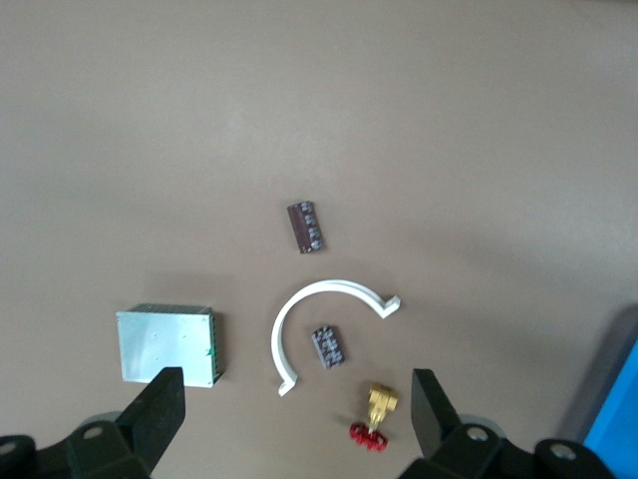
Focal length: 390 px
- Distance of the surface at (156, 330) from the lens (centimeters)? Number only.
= 50.6
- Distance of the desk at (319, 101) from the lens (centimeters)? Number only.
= 46.9
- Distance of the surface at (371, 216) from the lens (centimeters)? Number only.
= 48.2
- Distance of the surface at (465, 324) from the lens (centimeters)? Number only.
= 48.5
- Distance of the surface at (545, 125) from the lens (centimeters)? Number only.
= 44.0
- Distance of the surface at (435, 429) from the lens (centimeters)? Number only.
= 11.7
